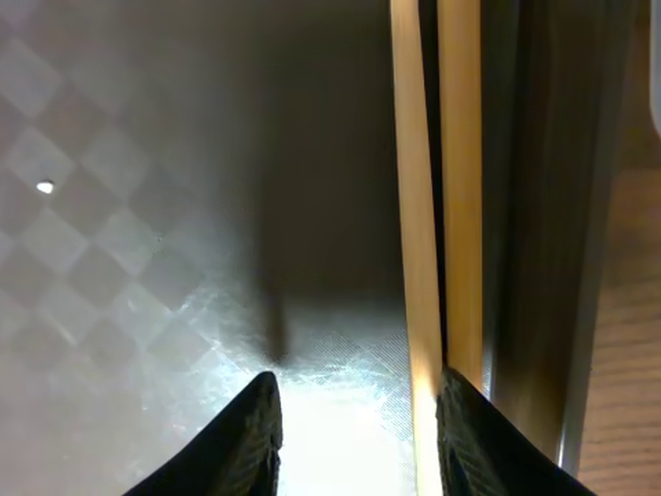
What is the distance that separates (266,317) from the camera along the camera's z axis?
0.356ft

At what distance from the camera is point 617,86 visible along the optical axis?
0.09m

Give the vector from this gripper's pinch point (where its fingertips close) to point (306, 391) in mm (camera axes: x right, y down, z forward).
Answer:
(-10, 2, 17)

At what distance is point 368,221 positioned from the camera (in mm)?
101

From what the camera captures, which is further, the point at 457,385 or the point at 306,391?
the point at 306,391

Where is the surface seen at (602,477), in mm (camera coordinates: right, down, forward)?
(71, 60, 113)

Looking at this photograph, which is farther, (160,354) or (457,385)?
(160,354)

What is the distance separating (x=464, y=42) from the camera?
86 mm

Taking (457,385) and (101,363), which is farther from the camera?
(101,363)

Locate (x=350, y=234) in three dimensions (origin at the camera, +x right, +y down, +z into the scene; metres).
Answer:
(0.005, -0.003, 0.102)

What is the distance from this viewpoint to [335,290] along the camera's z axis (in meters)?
0.10

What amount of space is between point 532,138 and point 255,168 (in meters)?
0.06

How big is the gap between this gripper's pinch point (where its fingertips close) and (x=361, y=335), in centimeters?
1.9

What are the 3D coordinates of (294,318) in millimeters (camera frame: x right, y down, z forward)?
(-9, 17, 108)

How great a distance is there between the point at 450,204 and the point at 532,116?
26 millimetres

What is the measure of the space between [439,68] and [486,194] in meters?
0.03

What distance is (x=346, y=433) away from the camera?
0.375 feet

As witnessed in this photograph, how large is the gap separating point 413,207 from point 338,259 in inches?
0.85

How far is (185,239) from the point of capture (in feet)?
0.35

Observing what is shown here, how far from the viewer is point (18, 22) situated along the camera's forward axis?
97 mm

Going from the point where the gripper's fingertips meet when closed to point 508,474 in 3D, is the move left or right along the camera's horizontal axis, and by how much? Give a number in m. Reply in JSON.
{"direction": "right", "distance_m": 0.019}

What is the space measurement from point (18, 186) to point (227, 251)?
51 millimetres

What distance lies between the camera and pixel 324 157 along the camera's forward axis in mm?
99

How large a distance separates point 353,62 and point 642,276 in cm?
8.2

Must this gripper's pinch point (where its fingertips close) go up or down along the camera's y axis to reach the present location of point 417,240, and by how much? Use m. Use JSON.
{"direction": "up", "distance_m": 0.036}
